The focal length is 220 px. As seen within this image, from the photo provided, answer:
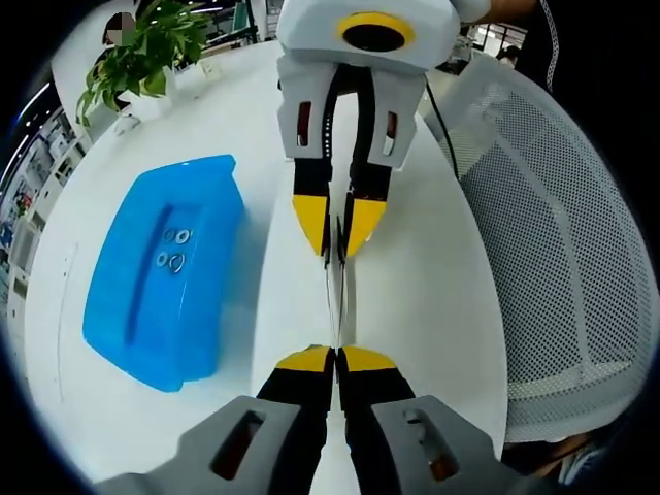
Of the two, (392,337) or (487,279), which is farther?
(487,279)

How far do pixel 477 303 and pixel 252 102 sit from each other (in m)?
0.435

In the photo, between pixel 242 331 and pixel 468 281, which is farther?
pixel 468 281

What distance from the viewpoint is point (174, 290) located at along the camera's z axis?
14.2 cm

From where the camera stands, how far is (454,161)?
0.896 ft

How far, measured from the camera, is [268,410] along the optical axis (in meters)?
0.050

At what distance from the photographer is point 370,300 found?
5.82 inches

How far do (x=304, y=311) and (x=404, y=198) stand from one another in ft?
0.442

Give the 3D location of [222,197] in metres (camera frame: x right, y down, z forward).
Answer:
(-0.081, -0.037, 0.138)

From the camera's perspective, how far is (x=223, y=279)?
0.148 meters

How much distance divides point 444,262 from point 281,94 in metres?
0.384

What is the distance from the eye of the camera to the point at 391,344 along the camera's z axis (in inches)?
5.23

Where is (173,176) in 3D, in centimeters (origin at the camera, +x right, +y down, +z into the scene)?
(-14.7, -6.6, 15.1)

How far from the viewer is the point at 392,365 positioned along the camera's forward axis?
8.0 cm

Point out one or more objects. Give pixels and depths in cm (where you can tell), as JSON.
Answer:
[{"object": "tweezers", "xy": [335, 299], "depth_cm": 14.8}, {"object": "mesh chair", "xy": [536, 237]}]

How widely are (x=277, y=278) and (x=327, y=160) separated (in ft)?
0.293

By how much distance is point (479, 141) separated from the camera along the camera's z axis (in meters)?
0.232

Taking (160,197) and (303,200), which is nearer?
(303,200)
